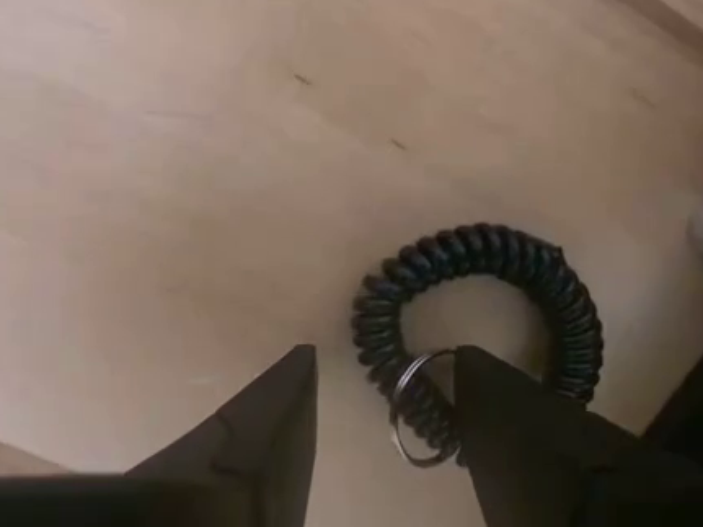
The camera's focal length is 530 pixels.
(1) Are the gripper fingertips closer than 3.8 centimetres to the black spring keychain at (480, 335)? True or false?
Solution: True.
